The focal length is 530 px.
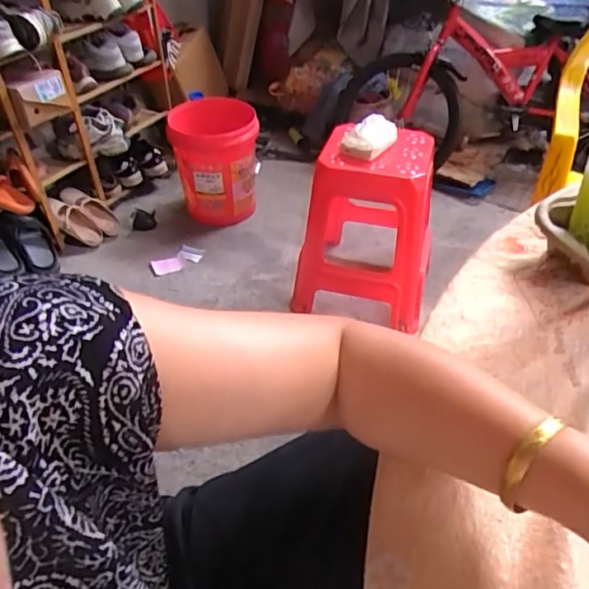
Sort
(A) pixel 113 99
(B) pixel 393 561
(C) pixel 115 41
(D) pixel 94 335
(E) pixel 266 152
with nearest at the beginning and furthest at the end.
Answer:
(D) pixel 94 335 < (B) pixel 393 561 < (C) pixel 115 41 < (A) pixel 113 99 < (E) pixel 266 152

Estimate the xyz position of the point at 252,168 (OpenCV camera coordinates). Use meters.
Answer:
(-0.135, -0.401, 1.678)

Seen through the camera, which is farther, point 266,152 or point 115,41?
point 266,152

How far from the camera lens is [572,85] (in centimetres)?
130.1

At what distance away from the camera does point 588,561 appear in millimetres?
292

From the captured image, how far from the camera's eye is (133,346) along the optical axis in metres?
0.26

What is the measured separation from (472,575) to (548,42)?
6.542ft

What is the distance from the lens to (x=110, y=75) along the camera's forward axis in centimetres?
160.0

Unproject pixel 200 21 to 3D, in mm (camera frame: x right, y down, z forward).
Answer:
(-334, -964, 1861)

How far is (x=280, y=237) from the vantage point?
1830 mm

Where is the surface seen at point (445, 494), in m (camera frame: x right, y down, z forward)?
(0.095, 0.125, 0.329)

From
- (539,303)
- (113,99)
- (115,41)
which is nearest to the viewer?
(539,303)

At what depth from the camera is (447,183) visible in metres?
1.96

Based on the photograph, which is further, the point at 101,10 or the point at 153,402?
the point at 101,10

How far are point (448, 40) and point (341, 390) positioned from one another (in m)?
1.82

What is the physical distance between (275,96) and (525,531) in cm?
201.0

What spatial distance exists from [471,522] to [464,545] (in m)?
0.01

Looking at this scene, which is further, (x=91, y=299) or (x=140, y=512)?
(x=140, y=512)

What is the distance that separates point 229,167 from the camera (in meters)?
1.62

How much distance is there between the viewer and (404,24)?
181.0 cm

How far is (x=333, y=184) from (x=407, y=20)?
896 mm

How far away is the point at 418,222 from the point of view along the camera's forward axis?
1.32m

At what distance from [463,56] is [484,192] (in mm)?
478
